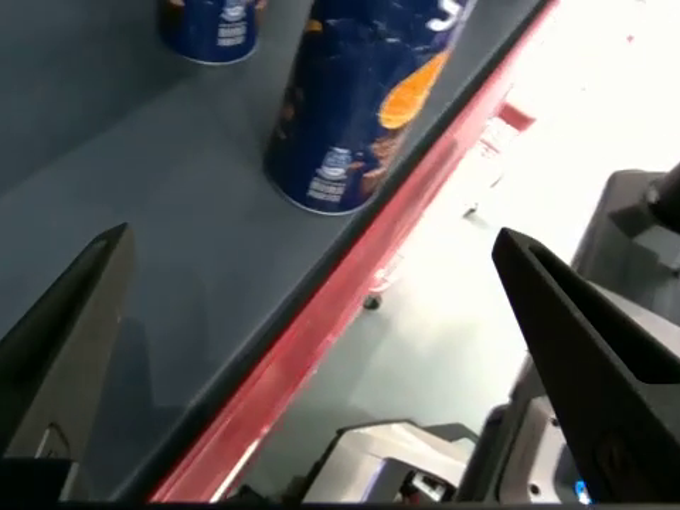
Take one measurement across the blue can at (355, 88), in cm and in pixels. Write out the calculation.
Physical span ≈ 5.5 cm
Edges: (296, 61), (414, 116)
Span in the image = √((414 − 296)² + (116 − 61)²) = 130 px
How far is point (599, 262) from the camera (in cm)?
47.2
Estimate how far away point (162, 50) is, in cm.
28.2
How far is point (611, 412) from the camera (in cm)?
8.2
